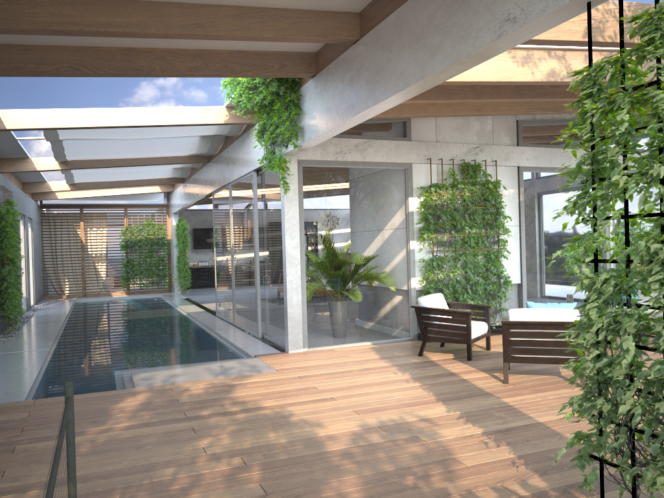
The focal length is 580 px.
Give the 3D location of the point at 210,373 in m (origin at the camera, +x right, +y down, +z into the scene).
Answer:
(-1.42, 1.46, 6.72)

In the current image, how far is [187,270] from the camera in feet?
60.0

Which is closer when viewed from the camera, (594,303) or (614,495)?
(594,303)

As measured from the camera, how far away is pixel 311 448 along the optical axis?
13.5 ft

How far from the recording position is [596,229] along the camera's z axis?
3069 millimetres

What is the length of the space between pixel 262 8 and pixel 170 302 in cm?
1298

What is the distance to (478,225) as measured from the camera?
8.84 meters

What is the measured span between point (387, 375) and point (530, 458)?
8.56 feet

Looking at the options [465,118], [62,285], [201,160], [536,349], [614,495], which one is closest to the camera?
[614,495]

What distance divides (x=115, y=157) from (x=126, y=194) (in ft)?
26.8

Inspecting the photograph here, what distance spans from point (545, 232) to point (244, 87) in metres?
5.47

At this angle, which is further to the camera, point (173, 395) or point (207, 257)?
point (207, 257)

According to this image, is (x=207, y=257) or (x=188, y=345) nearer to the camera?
(x=188, y=345)

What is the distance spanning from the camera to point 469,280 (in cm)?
883

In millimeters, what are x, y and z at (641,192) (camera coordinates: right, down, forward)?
(1468, -269, 2727)

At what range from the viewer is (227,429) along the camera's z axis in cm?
460

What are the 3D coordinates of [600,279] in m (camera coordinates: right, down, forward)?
(1.37, 0.15, 2.93)

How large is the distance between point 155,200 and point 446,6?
17.5 metres

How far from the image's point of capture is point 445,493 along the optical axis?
3.32m

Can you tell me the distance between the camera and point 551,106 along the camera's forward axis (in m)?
8.97

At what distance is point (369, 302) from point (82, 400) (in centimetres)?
411

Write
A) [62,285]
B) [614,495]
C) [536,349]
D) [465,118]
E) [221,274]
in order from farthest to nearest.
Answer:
[62,285], [221,274], [465,118], [536,349], [614,495]

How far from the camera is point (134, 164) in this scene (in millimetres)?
12339
